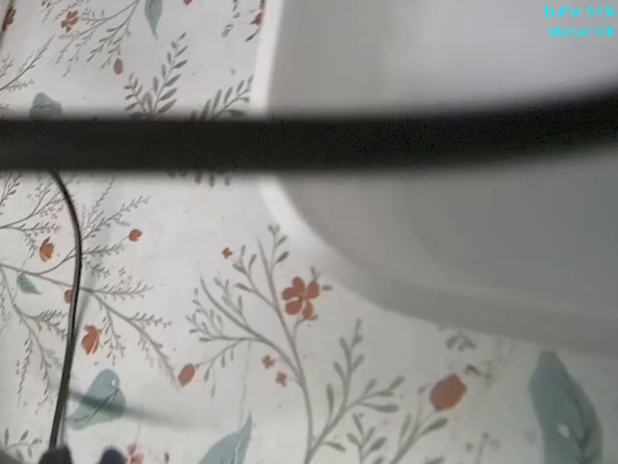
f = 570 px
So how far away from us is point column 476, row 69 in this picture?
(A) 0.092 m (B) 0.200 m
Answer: (B) 0.200 m
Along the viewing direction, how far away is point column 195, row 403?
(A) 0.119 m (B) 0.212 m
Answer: (B) 0.212 m
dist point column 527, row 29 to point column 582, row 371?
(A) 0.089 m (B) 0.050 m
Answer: (A) 0.089 m
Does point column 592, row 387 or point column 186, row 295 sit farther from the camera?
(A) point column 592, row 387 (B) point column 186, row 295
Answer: (B) point column 186, row 295
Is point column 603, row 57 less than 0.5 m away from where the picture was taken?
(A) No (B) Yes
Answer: (B) Yes
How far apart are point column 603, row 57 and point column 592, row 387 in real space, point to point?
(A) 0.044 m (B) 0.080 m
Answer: (B) 0.080 m
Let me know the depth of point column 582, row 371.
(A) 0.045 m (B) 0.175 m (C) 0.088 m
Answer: (B) 0.175 m
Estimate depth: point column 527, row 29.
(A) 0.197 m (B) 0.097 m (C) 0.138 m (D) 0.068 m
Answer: (A) 0.197 m
